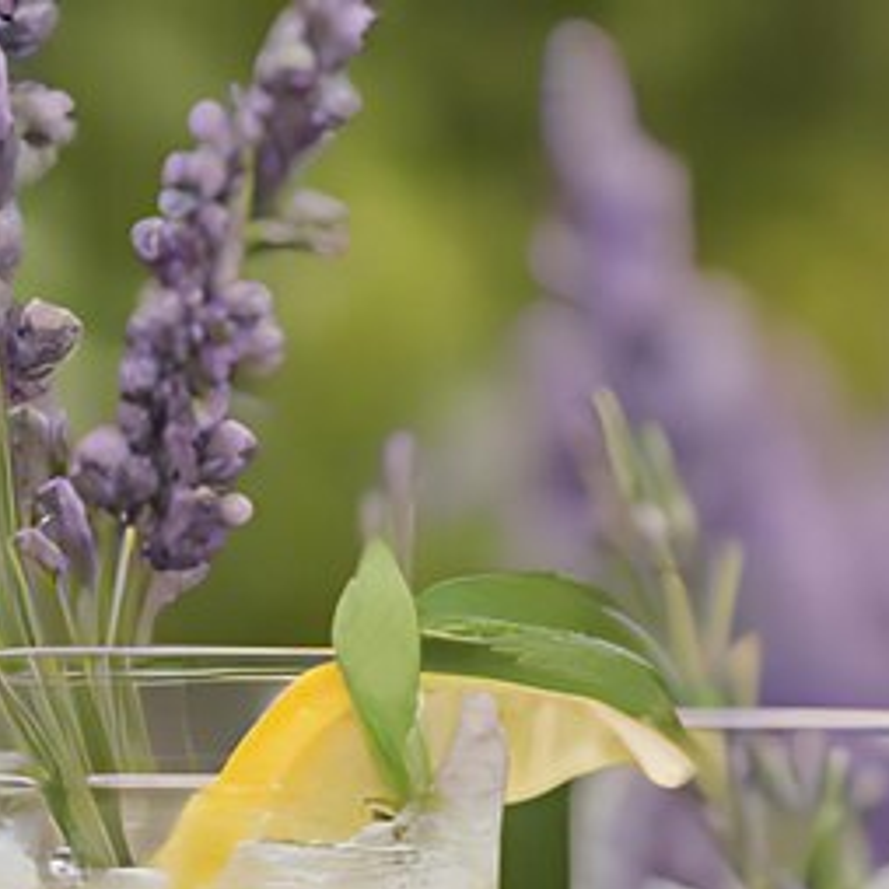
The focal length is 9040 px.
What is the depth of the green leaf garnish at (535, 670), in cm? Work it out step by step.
Opposite edges: (421, 634), (674, 702)
Physical span ≈ 2.8 cm
Apparent span = √((674 − 421)² + (702 − 634)²) = 262 px
Distance = focal length × physical span ÷ apparent span = 9040 × 2.8 ÷ 262 = 96.6 cm
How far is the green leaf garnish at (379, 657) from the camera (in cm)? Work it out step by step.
Opposite edges: (378, 538), (391, 804)
Physical span ≈ 2.8 cm
Apparent span = √((391 − 378)² + (804 − 538)²) = 266 px
Distance = focal length × physical span ÷ apparent span = 9040 × 2.8 ÷ 266 = 95.2 cm
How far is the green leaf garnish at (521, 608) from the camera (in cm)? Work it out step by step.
Opposite edges: (419, 613), (646, 639)
Physical span ≈ 2.5 cm
Apparent span = √((646 − 419)² + (639 − 613)²) = 228 px
Distance = focal length × physical span ÷ apparent span = 9040 × 2.5 ÷ 228 = 99.1 cm
